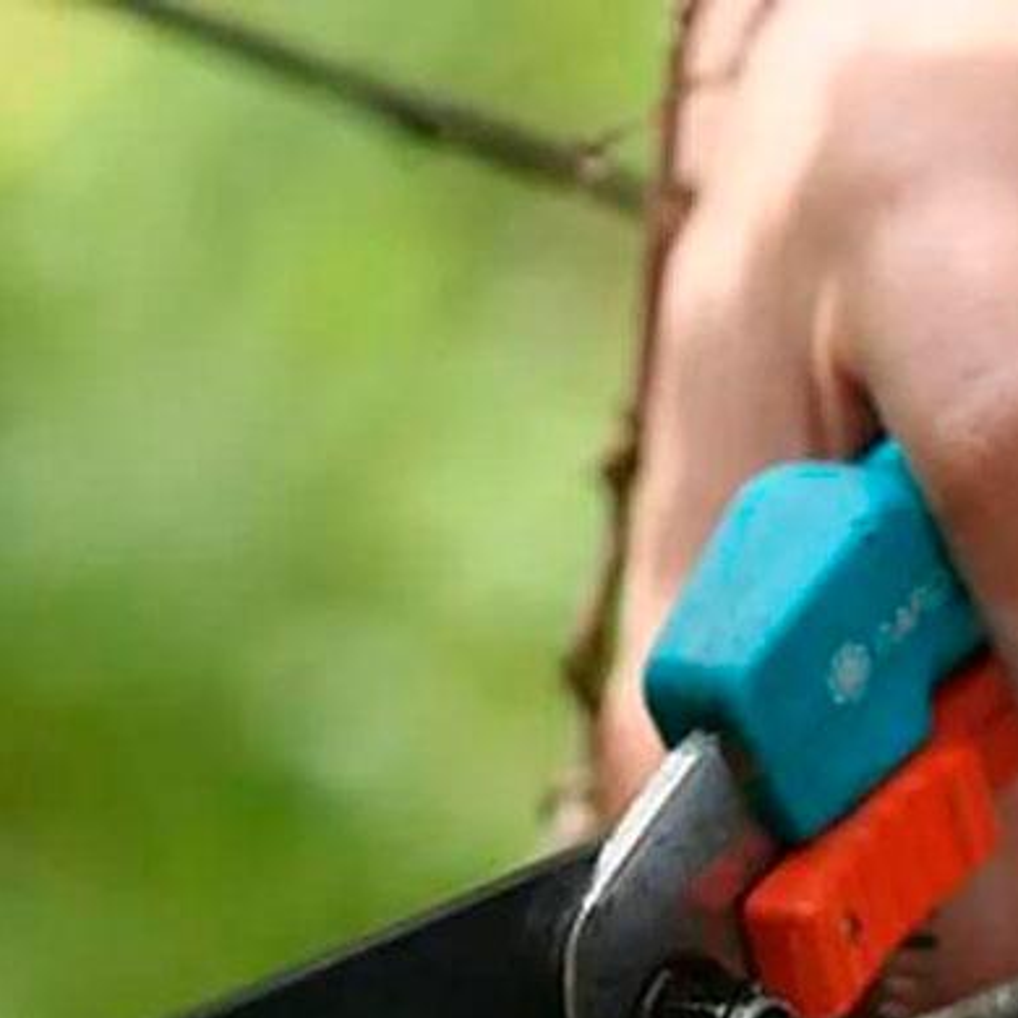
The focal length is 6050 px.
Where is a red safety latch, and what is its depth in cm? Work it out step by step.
Position in the image: (891, 854)
Edge pixels: (779, 993), (1011, 687)
Size in the image = sqrt((1011 - 779)^2 + (993 - 687)^2) = 384 px
True size: about 3.7 cm
Distance from the camera = focal length * true size / size in the image = 6050 * 3.7 / 384 = 58.3 cm
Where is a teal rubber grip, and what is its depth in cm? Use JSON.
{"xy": [865, 539], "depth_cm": 57.4}
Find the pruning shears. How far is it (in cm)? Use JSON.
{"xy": [753, 904], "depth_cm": 56.3}
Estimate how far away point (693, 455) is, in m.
0.639
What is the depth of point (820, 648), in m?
0.565
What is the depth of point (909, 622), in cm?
58.1
